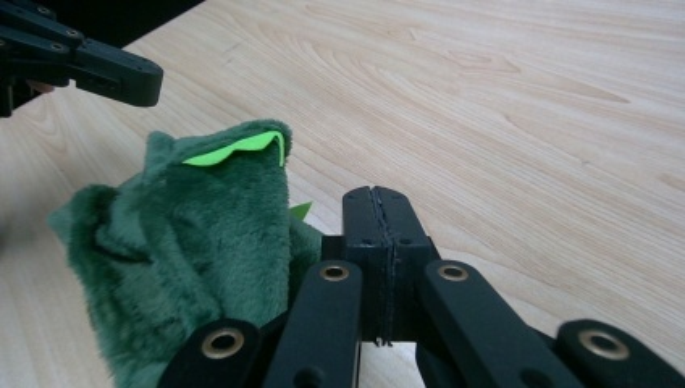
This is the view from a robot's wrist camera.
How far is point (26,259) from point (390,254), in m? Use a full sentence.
A straight line from point (26,259) to point (390,254) would be 0.289 m long.
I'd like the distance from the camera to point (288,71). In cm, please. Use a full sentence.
The distance from the camera to point (288,71) is 32.6 cm.
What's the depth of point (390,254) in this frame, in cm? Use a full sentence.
Along the camera's viewing axis, point (390,254) is 8.0 cm out.
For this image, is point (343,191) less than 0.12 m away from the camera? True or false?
false
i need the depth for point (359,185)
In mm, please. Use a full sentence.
The range from the camera to point (359,185) is 227 mm.
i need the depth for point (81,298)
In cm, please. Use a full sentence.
In camera coordinates, point (81,298) has a depth of 21.7 cm.
